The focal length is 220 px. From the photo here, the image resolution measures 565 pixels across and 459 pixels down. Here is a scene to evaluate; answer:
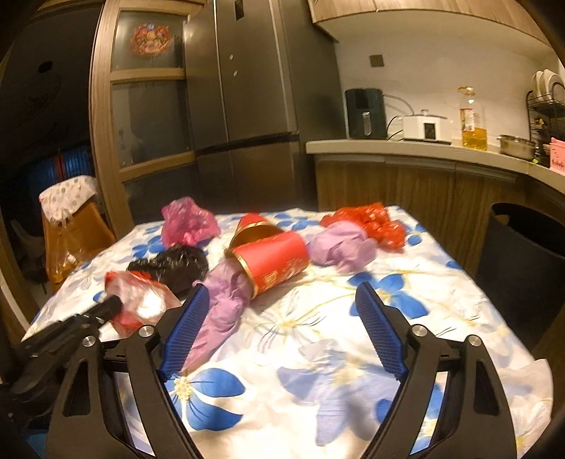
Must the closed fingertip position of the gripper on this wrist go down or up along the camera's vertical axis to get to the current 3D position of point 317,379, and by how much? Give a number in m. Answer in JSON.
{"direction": "down", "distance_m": 0.082}

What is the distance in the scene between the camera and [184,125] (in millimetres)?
1223

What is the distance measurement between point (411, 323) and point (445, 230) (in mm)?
761

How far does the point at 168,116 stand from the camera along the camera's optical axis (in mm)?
1110

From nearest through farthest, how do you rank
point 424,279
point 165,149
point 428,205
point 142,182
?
point 424,279 → point 428,205 → point 142,182 → point 165,149

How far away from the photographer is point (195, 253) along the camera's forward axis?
0.270 m

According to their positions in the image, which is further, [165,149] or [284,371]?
[165,149]

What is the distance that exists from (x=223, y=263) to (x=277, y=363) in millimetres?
127

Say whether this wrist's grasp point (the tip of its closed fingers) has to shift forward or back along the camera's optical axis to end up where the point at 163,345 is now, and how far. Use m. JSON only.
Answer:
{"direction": "back", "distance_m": 0.063}

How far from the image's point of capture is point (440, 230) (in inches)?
28.23

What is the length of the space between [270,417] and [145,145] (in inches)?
53.70

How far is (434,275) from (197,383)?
303 millimetres

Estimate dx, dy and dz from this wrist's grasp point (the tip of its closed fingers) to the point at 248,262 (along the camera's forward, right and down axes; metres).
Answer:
(0.081, -0.033, -0.006)

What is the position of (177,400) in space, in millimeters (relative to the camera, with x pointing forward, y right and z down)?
(123, -84, 139)

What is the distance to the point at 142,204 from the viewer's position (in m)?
1.072

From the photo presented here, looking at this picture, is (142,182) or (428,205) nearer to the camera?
(428,205)

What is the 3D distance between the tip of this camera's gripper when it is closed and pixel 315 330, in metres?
0.088

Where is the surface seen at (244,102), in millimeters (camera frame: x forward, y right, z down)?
(871, -168, -589)

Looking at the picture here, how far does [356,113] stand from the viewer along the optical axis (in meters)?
0.989

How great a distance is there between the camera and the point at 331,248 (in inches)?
10.62

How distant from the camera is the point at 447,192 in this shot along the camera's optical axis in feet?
2.140

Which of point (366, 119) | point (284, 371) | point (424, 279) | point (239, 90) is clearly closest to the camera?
point (284, 371)

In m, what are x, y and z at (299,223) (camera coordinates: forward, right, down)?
(0.446, 0.037, -0.016)

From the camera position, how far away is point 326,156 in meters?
0.909

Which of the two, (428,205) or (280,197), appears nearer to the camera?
(428,205)

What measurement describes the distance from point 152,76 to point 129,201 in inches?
30.55

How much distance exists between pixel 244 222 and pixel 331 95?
115.3 centimetres
